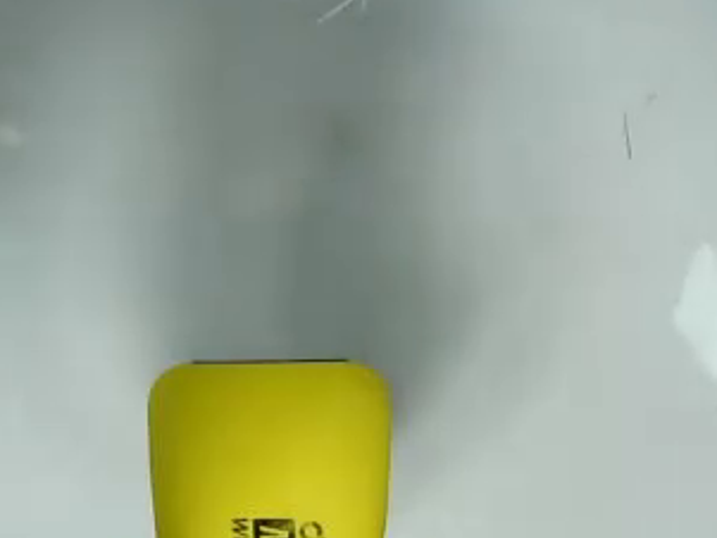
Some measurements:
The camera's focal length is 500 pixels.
Measure how far the point at <332, 477> and the point at <413, 410> are from each other. (Unit: centimetres)
Answer: 8.0 centimeters
How far is the point at <582, 101> from me, looking through this camera (centimetres)?
Answer: 19.3 centimeters
How much distance separates the camera from the point at <13, 403> (centimetres)?
Answer: 14.5 centimeters
Camera distance of the point at <672, 465> (centimetres)?
Answer: 18.4 centimeters
Compute the depth of the point at <580, 505> in camera coordinates. (Unit: centimetres)
Answer: 17.4 centimeters
Please report the distance between the lens and the point at <167, 282>. (Unit: centimetres)
Answer: 15.9 centimeters
Depth reading at the point at <413, 410> (centimetres)?
Answer: 16.7 centimeters
depth from camera for the point at <332, 477>
(Unit: centimetres)
Answer: 9.1 centimeters
